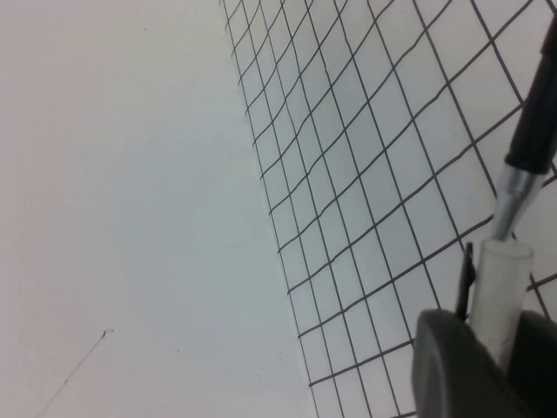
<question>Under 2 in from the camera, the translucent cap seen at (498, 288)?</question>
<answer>no</answer>
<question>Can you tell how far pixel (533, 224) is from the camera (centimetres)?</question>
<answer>approx. 35.9 cm</answer>
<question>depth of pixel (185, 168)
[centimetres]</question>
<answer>approx. 58.6 cm</answer>
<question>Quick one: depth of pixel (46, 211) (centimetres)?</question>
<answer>approx. 49.2 cm</answer>
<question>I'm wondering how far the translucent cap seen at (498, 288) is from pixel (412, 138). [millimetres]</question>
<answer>approx. 386 mm</answer>
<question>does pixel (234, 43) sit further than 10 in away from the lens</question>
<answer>yes</answer>
